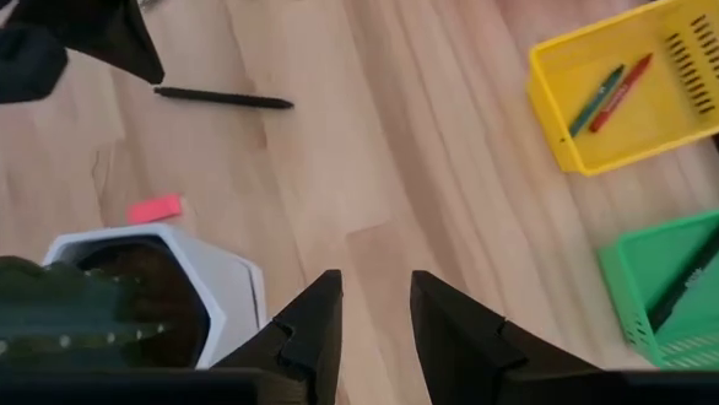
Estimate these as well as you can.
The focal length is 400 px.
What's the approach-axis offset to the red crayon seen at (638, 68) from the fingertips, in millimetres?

about 288 mm

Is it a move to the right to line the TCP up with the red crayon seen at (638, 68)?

yes

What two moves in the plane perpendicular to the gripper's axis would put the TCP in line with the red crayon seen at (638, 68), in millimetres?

right by 258 mm; up by 57 mm

